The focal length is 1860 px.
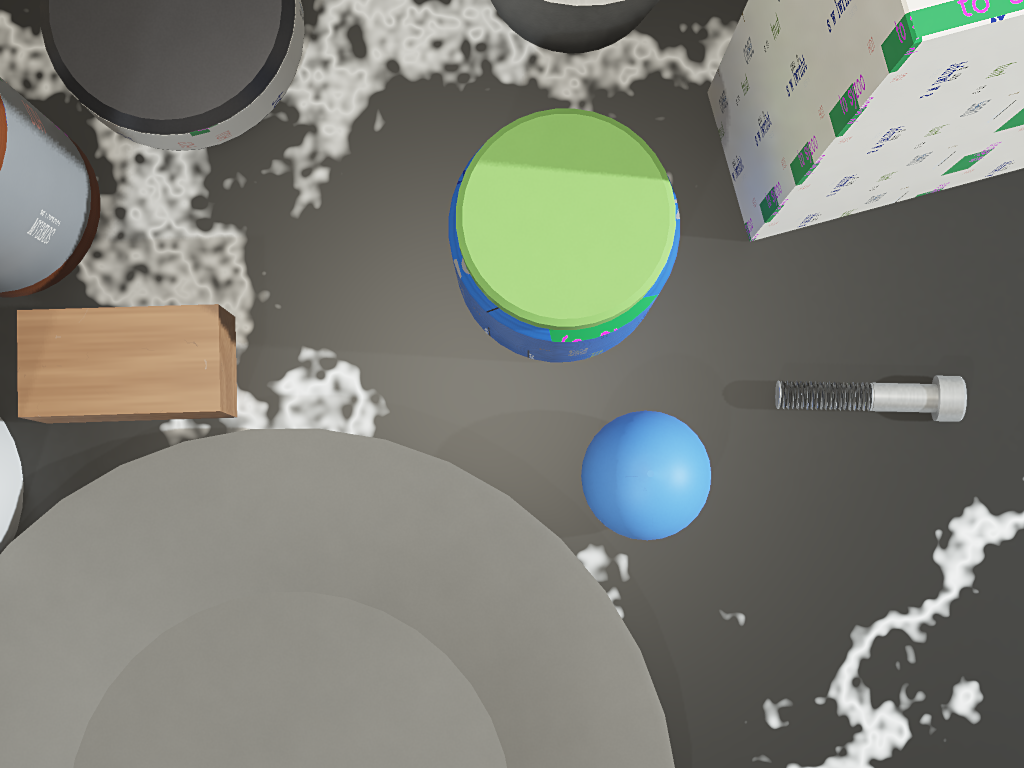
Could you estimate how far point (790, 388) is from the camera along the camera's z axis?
62.7 cm

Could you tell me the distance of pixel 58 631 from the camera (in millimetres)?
621

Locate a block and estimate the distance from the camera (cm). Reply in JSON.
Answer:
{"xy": [126, 363], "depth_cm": 60.2}

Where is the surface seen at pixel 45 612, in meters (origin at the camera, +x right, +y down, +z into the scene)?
(-0.156, 0.076, 0.620)

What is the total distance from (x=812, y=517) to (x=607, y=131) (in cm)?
16.7

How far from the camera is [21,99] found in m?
0.561

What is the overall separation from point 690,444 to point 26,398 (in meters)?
0.216

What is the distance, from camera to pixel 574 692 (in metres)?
0.618

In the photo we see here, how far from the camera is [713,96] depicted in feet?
2.082

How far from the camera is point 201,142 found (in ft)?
2.070

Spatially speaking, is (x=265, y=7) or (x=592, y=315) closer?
(x=592, y=315)

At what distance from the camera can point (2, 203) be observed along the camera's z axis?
1.765 ft

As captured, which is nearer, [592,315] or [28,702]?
[592,315]

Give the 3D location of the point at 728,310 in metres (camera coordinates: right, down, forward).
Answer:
(0.075, -0.025, 0.640)

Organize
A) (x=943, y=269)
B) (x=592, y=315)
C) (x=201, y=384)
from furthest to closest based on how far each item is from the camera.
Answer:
(x=943, y=269) → (x=201, y=384) → (x=592, y=315)

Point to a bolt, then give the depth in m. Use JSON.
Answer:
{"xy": [879, 397], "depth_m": 0.625}

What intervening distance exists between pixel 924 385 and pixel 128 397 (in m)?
0.265

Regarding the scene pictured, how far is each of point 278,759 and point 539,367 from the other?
15.9 cm

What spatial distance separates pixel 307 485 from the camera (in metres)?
0.622
